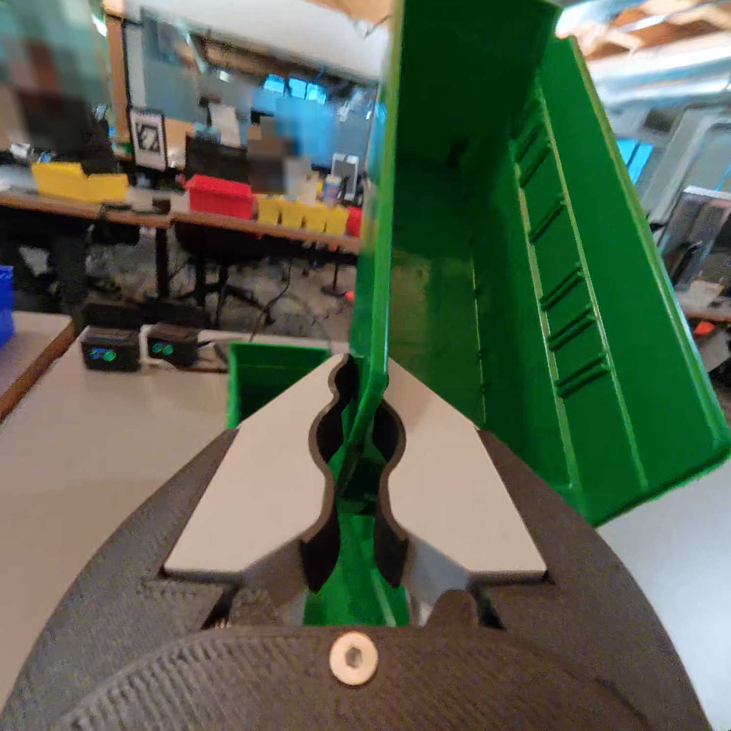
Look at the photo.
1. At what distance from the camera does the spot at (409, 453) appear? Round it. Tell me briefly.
It's roughly 0.09 m from the lens.
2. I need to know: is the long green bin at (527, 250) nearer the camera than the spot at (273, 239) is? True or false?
True
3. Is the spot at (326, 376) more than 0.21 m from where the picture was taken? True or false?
False
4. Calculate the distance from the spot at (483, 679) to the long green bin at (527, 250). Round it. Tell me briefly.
About 0.22 m, straight-line.
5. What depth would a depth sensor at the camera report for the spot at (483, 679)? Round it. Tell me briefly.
It's 0.05 m away.
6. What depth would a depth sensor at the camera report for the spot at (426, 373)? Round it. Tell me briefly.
Maybe 0.22 m.
